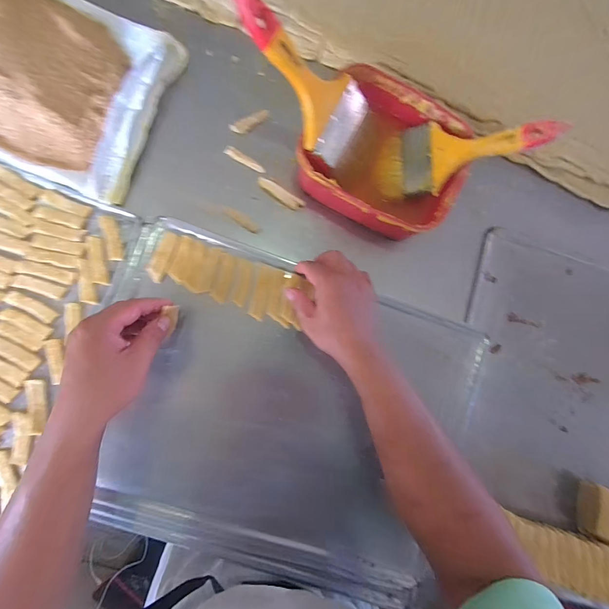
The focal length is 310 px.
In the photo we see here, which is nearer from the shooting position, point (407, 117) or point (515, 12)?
point (407, 117)

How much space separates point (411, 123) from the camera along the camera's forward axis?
40.9 cm

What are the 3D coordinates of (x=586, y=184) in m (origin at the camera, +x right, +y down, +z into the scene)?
(0.436, -0.185, 0.478)

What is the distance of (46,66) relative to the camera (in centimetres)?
35.8

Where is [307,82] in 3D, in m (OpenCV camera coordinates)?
(0.003, -0.236, 0.329)

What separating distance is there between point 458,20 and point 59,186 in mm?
597

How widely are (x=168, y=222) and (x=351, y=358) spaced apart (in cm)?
27.4

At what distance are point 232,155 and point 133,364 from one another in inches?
11.61

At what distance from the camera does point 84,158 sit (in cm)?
38.0

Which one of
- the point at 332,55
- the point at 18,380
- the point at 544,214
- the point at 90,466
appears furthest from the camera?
the point at 544,214

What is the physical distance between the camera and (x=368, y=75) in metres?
0.388

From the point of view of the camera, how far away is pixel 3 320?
368 mm

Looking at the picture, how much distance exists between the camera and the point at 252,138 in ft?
1.398

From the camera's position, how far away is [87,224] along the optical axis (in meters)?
0.385

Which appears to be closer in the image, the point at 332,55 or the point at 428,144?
the point at 428,144

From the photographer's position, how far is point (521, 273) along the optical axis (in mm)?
450

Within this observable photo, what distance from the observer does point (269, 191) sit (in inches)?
16.23

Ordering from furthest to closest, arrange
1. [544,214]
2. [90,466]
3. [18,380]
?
1. [544,214]
2. [18,380]
3. [90,466]

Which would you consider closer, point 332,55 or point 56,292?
point 56,292

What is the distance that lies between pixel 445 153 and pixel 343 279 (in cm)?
22.3

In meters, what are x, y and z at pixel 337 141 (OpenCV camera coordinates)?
(0.040, -0.197, 0.372)

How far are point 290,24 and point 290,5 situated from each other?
1.03 inches

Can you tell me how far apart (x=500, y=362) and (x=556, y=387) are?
0.105 m
